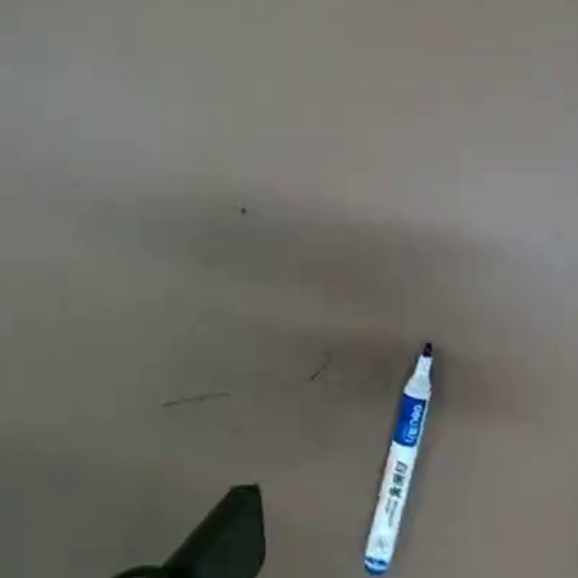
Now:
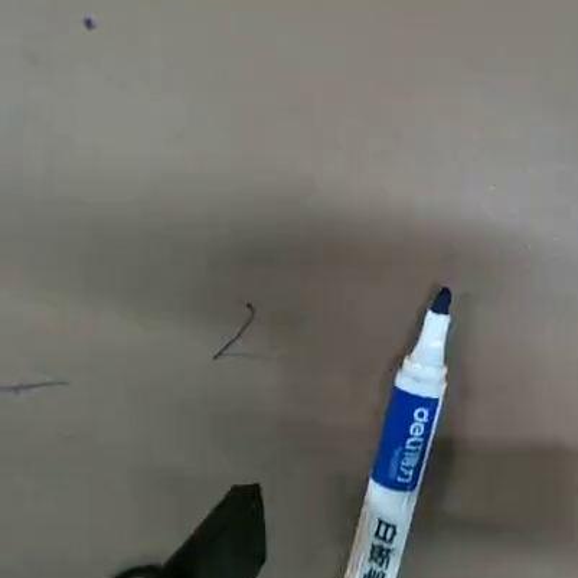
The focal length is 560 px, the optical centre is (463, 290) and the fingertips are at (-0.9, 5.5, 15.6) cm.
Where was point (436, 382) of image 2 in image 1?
[425, 392]
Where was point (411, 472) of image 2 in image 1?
[413, 437]
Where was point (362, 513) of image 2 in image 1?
[388, 458]
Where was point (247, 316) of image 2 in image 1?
[324, 359]
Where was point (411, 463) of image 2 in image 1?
[413, 432]
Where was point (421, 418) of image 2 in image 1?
[418, 410]
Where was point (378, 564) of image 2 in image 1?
[397, 484]
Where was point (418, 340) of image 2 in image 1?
[415, 372]
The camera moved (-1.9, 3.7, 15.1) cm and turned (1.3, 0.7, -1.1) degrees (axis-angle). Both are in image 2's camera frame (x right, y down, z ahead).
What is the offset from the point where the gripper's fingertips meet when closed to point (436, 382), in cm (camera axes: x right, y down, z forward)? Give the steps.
Match in image 1: (425, 392)
Lens distortion: small
Corrected for the turn = (425, 392) rotated by (-1.3, -0.7, 1.1) degrees = (416, 404)
Shift in y = 404 − 382 = 22 px
Pixels from centre = 404 − 290 = 114 px
Depth = (focal length × move down − pixels from centre × move ahead) ÷ shift = (560 × 3.7 − 114 × 15.1) ÷ 22 = (2072 − 1721.4) ÷ 22 = 350.6 ÷ 22 = 15.9 cm
Right of the camera = (x − centre x) × depth ÷ focal length = (436 − 463) × 15.9 ÷ 560 = -0.8 cm
Down from the camera = (y − centre y) × depth ÷ focal length = (382 − 290) × 15.9 ÷ 560 = 2.6 cm
From the fingertips = (right, down, depth) − fingertips = (-0.8, 2.6, 15.9) − (-0.9, 5.5, 15.6) = (0.1, -2.9, 0.3) cm
Between the fingers? no
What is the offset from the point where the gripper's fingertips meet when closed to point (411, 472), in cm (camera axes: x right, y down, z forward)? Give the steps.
Match in image 1: (413, 437)
Lens distortion: small
Corrected for the turn = (413, 437) rotated by (-1.3, -0.7, 1.1) degrees = (403, 450)
Shift in y = 450 − 472 = -22 px
Pixels from centre = 450 − 290 = 160 px
Depth = (focal length × move down − pixels from centre × move ahead) ÷ shift = (560 × 3.7 − 160 × 15.1) ÷ (-22) = (2072 − 2416) ÷ (-22) = -344 ÷ (-22) = 15.6 cm
Right of the camera = (x − centre x) × depth ÷ focal length = (411 − 463) × 15.6 ÷ 560 = -1.4 cm
Down from the camera = (y − centre y) × depth ÷ focal length = (472 − 290) × 15.6 ÷ 560 = 5.1 cm
From the fingertips = (right, down, depth) − fingertips = (-1.4, 5.1, 15.6) − (-0.9, 5.5, 15.6) = (-0.5, -0.4, 0.0) cm
Between the fingers? yes
